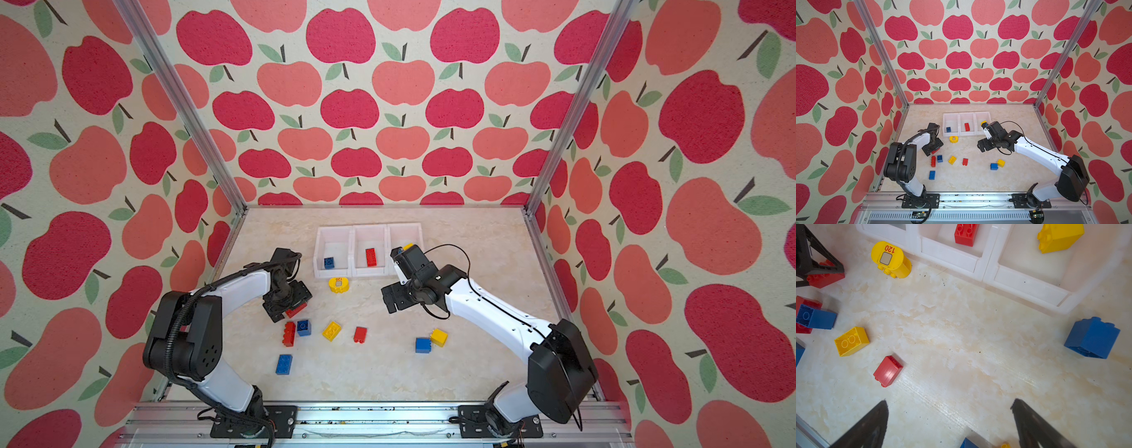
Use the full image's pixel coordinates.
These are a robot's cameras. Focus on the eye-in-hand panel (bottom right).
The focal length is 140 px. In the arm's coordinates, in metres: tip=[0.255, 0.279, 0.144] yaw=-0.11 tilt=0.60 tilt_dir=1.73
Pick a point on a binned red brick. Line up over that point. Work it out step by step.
Binned red brick: pixel (967, 230)
Going straight down, the gripper lands at: (962, 372)
Offset right in the image ≈ 0.013 m
Offset up in the image ≈ 0.211 m
Image right, in the arm's axes = (cos(yaw), sin(yaw)) = (cos(-0.11), sin(-0.11)) = (0.994, -0.110)
Image up, in the arm's axes = (-sin(yaw), cos(yaw)) = (0.110, 0.994)
Move = offset right × image right + offset up × image up = 0.013 × (0.994, -0.110) + 0.211 × (0.110, 0.994) = (0.036, 0.208) m
Target = tip + move = (0.255, 0.279) + (0.036, 0.208) = (0.291, 0.487) m
Length of the move = √(0.036² + 0.208²) = 0.211 m
Lined up already (within 0.02 m)? 0.211 ≥ 0.02, so no
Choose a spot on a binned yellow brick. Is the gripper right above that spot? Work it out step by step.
Binned yellow brick: pixel (1060, 234)
Going straight down, the gripper lands at: (962, 372)
Offset right in the image ≈ 0.137 m
Offset up in the image ≈ 0.181 m
Image right, in the arm's axes = (cos(yaw), sin(yaw)) = (cos(-0.11), sin(-0.11)) = (0.994, -0.110)
Image up, in the arm's axes = (-sin(yaw), cos(yaw)) = (0.110, 0.994)
Move = offset right × image right + offset up × image up = 0.137 × (0.994, -0.110) + 0.181 × (0.110, 0.994) = (0.156, 0.165) m
Target = tip + move = (0.255, 0.279) + (0.156, 0.165) = (0.411, 0.444) m
Length of the move = √(0.156² + 0.165²) = 0.227 m
Lined up (within 0.02 m)? 0.227 ≥ 0.02, so no
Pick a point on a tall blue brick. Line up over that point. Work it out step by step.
Tall blue brick: pixel (1091, 337)
Going straight down, the gripper lands at: (962, 372)
Offset right in the image ≈ 0.166 m
Offset up in the image ≈ 0.049 m
Image right, in the arm's axes = (cos(yaw), sin(yaw)) = (cos(-0.11), sin(-0.11)) = (0.994, -0.110)
Image up, in the arm's axes = (-sin(yaw), cos(yaw)) = (0.110, 0.994)
Move = offset right × image right + offset up × image up = 0.166 × (0.994, -0.110) + 0.049 × (0.110, 0.994) = (0.170, 0.030) m
Target = tip + move = (0.255, 0.279) + (0.170, 0.030) = (0.425, 0.309) m
Length of the move = √(0.170² + 0.030²) = 0.173 m
Lined up already (within 0.02 m)? 0.173 ≥ 0.02, so no
